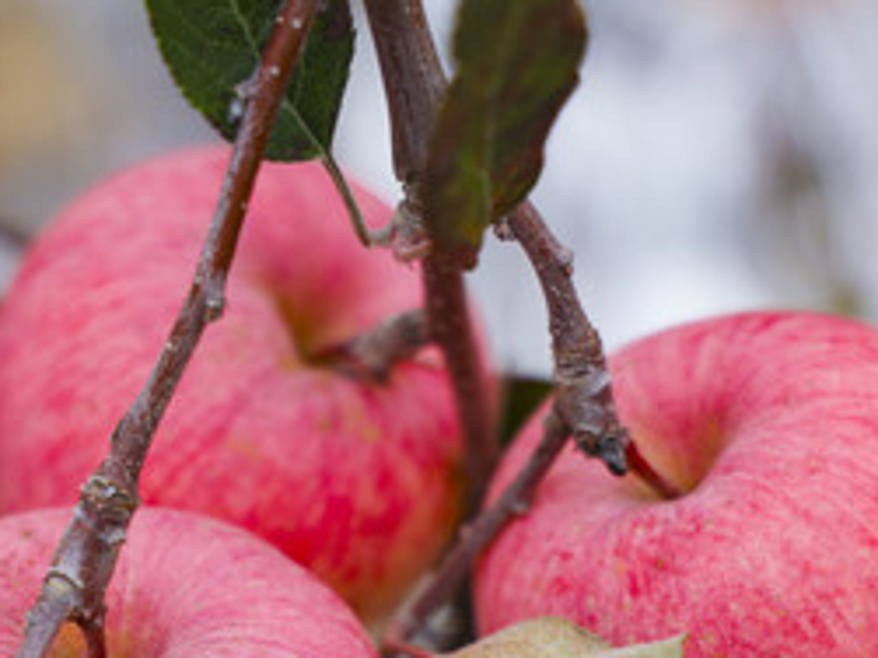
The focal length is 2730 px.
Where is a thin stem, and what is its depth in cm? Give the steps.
Location: (463, 372)
Edges: (435, 250), (484, 498)
Size in the image = √((484 - 435)² + (498 - 250)²) = 253 px
True size ≈ 3.8 cm
Depth = focal length × true size / size in the image = 2730 × 3.8 / 253 = 41.0 cm
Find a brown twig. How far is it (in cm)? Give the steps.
Location: (379, 348)
Edges: (330, 365), (425, 327)
Size in the image = √((425 - 330)² + (365 - 327)²) = 102 px
True size ≈ 1.6 cm
Depth = focal length × true size / size in the image = 2730 × 1.6 / 102 = 42.8 cm
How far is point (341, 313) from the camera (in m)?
0.463
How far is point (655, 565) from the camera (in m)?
0.381
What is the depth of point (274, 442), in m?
0.418
